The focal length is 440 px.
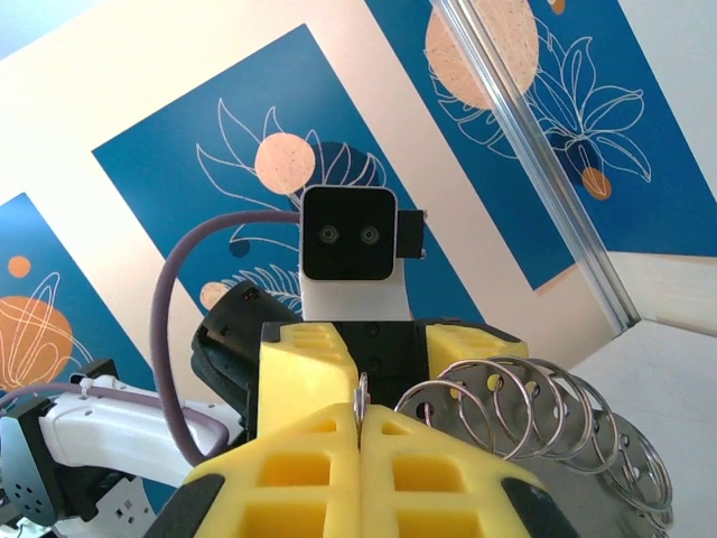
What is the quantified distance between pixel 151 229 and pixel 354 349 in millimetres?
649

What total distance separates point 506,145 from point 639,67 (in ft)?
0.91

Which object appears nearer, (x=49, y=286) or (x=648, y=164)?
(x=648, y=164)

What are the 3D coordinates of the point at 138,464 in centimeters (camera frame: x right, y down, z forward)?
(-16.3, 14.6, 32.6)

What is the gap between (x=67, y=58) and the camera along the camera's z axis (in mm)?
697

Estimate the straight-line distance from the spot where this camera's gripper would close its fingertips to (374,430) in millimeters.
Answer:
17

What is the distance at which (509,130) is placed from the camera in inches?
30.79

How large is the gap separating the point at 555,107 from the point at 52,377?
3.065 ft

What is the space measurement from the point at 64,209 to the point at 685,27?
2.857 feet

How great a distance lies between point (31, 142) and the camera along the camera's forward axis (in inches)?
27.53

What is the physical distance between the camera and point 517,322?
817mm

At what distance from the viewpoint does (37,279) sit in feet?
2.34

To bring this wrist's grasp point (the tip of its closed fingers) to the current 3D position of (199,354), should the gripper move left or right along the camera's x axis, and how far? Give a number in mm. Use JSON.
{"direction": "left", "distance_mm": 92}

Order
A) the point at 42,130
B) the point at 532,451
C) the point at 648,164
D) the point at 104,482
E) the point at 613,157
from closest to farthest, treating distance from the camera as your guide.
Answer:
the point at 532,451
the point at 104,482
the point at 648,164
the point at 613,157
the point at 42,130

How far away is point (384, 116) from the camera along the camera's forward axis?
765 millimetres

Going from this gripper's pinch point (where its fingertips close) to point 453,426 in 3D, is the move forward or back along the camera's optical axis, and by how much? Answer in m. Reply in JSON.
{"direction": "forward", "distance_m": 0.030}

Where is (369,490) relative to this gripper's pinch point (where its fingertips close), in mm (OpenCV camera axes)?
(0, -3, -33)

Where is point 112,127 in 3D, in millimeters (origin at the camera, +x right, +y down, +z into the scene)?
(-397, -231, 712)

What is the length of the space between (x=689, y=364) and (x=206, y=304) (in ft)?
2.44

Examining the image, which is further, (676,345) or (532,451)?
(676,345)

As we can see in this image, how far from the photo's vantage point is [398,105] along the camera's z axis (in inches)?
30.15

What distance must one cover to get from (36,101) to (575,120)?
2.787ft

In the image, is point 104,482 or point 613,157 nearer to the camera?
point 104,482

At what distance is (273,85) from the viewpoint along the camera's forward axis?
2.423 ft

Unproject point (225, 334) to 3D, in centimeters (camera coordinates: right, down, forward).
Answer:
(-7.4, 3.7, 25.1)

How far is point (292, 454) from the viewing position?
71 millimetres

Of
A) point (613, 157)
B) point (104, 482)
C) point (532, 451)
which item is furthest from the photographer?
point (613, 157)
